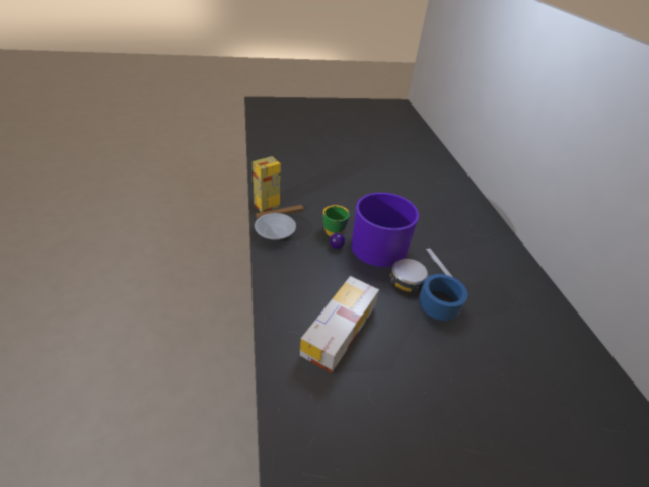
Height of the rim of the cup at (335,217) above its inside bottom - 0.06 metres
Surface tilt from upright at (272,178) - 0 degrees
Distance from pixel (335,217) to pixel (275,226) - 0.16 metres
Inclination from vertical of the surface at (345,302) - 90 degrees
